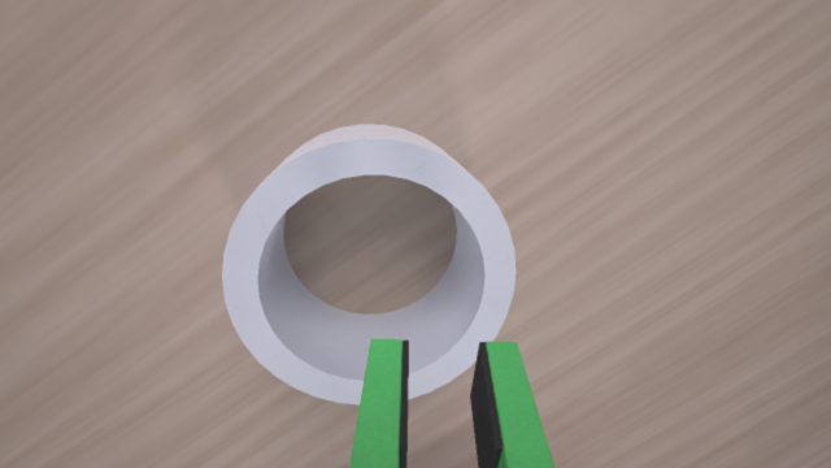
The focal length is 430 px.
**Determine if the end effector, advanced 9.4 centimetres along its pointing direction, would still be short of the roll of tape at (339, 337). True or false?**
False.

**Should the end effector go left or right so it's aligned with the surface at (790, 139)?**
right

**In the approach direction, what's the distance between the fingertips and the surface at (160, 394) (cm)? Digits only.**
5.0

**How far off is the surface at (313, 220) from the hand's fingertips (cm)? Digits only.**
9.6

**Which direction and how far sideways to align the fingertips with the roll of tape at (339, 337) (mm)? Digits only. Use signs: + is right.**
-38

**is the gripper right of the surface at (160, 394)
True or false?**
True.

